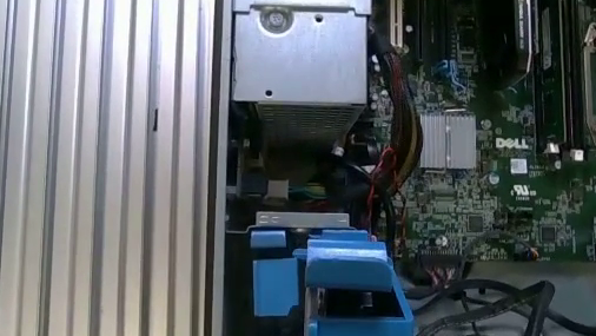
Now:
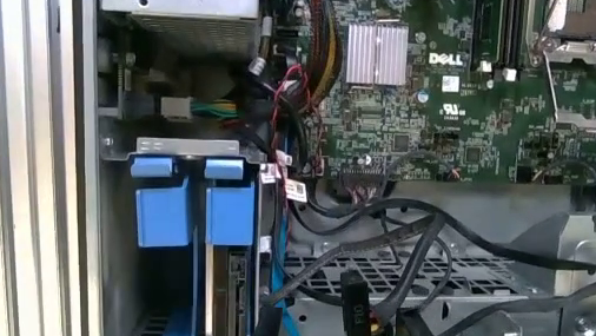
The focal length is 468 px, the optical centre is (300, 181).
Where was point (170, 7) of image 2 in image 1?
[290, 97]
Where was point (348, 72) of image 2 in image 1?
[421, 158]
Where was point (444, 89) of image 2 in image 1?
[513, 171]
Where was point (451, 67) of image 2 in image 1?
[518, 151]
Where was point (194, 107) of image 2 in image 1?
[292, 189]
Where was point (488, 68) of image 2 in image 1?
[555, 150]
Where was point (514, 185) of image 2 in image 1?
[592, 265]
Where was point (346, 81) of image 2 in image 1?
[420, 166]
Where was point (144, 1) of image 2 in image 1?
[269, 93]
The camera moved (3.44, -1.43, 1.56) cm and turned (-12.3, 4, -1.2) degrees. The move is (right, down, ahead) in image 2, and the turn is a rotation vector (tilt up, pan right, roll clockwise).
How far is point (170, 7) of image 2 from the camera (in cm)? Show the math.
Same point in image 1: (290, 97)
Lens distortion: small
With the camera's turn undone = (290, 97) rotated by (12.3, -4, 1.2) degrees = (258, -14)
Parallax in x = 258 − 170 = 88 px
Pixels from centre = 258 − 300 = -42 px
Depth = (focal length × move right − pixels from centre × move ahead) ÷ parallax = (468 × 3.44 − (-42) × 1.56) ÷ 88 = (1609.92 − (-65.52)) ÷ 88 = 1675.44 ÷ 88 = 19.0 cm
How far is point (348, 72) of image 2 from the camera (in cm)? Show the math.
Same point in image 1: (421, 158)
Lens distortion: small
With the camera's turn undone = (421, 158) rotated by (12.3, -4, 1.2) degrees = (392, 58)
Parallax in x = 392 − 348 = 44 px
Pixels from centre = 392 − 300 = 92 px
Depth = (focal length × move right − pixels from centre × move ahead) ÷ parallax = (468 × 3.44 − 92 × 1.56) ÷ 44 = (1609.92 − 143.52) ÷ 44 = 1466.4 ÷ 44 = 33.3 cm
